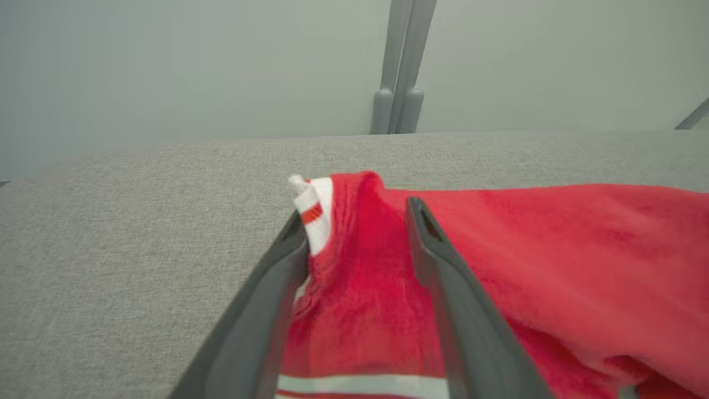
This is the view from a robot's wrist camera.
**Question:** Quick check: how far is point [200, 185] from point [96, 70]? Answer in millimetres.
**Answer:** 432mm

**Question:** Quick check: how far is point [190, 256] from point [430, 234]? Answer in millimetres.
**Answer:** 164mm

**Question:** Quick check: how far is point [242, 122] from point [622, 195]? Answer in millimetres.
**Answer:** 591mm

**Question:** Is point [190, 256] less than 400mm away from where the picture was taken? True or false?
**Answer:** true

**Question:** What depth does the camera see point [200, 185] at? Answer in millimetres.
**Answer:** 221mm

**Question:** How much extra depth does point [622, 195] have over point [430, 234]? Answer in millimetres.
**Answer:** 71mm

